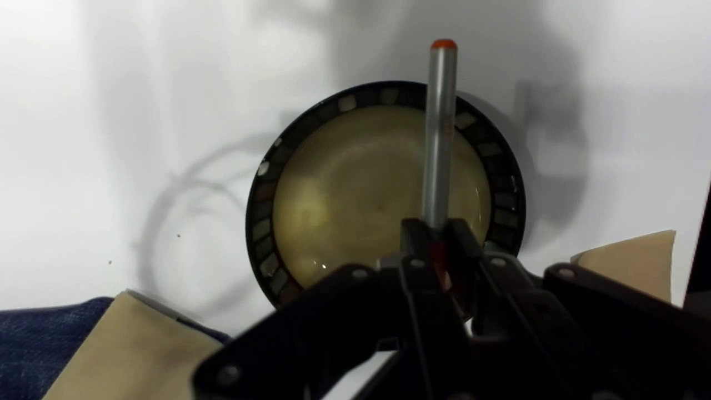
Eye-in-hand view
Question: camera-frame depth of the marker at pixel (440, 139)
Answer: 167 millimetres

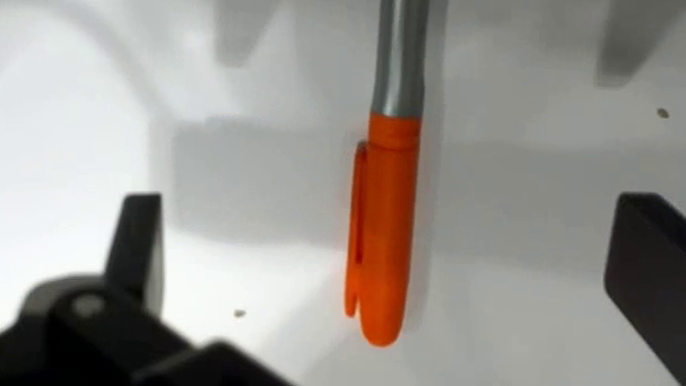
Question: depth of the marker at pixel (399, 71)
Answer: 203 millimetres

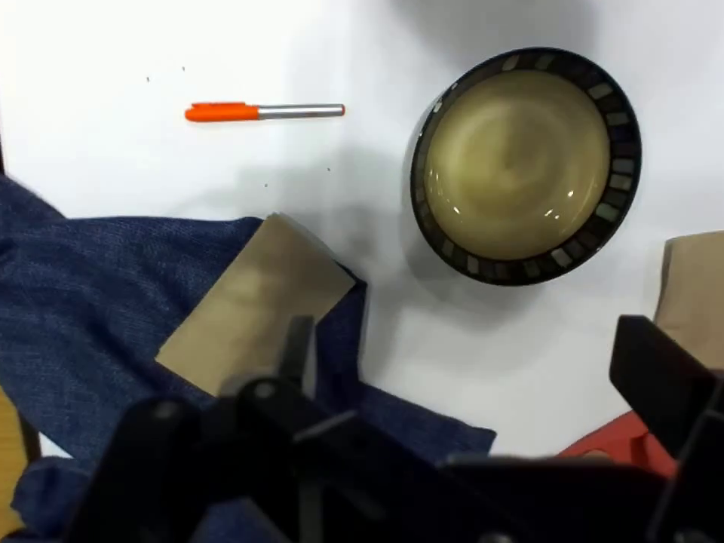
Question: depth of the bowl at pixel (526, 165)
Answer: 515 millimetres

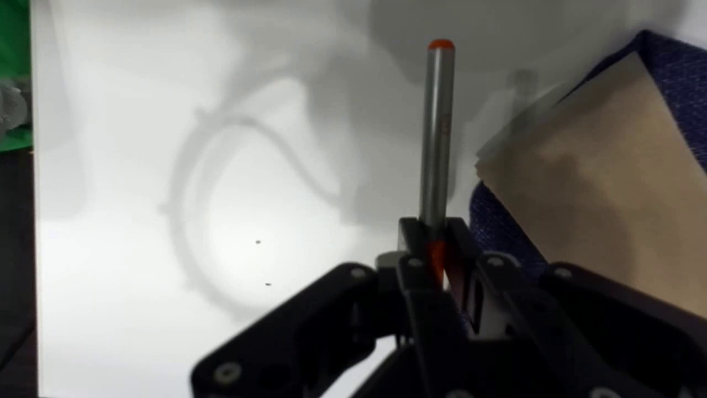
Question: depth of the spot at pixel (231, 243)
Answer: 261 millimetres

